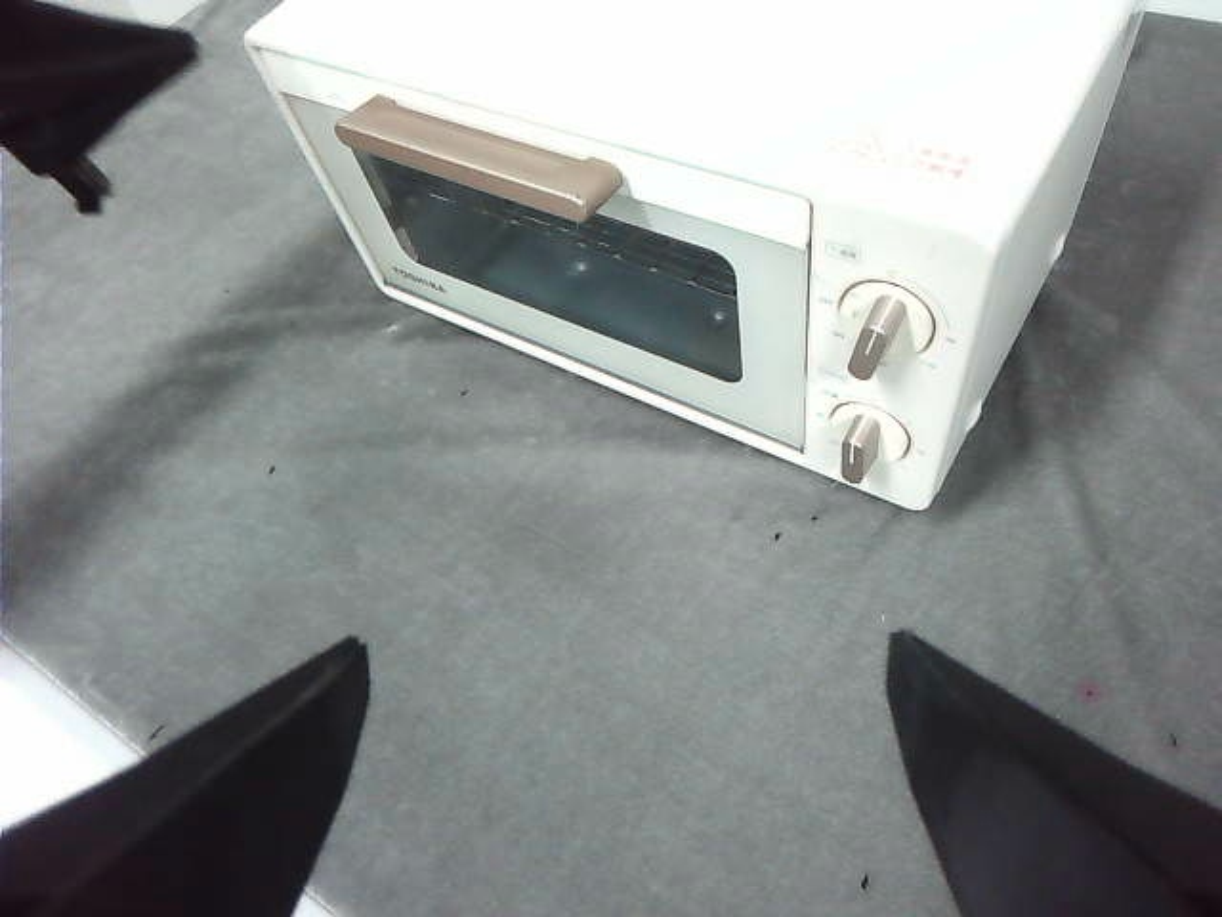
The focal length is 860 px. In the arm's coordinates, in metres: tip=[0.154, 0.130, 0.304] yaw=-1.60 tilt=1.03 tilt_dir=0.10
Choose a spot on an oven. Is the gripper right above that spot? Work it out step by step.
Oven: pixel (707, 213)
Spot straight below the gripper: below the picture
Error right in the picture ≈ 0.010 m
Error up in the picture ≈ 0.229 m
Picture right, in the arm's axes = (cos(yaw), sin(yaw)) = (cos(-1.60), sin(-1.60)) = (-0.029, -1.000)
Picture up, in the arm's axes = (-sin(yaw), cos(yaw)) = (1.000, -0.029)
Move = error right · picture right + error up · picture up = 0.010 · (-0.029, -1.000) + 0.229 · (1.000, -0.029) = (0.229, -0.017) m
New position = tip + move = (0.154, 0.130) + (0.229, -0.017) = (0.383, 0.113) m
Distance to move = √(0.229² + (-0.017)²) = 0.230 m
Lined up (within 0.02 m)? 0.230 ≥ 0.02, so no
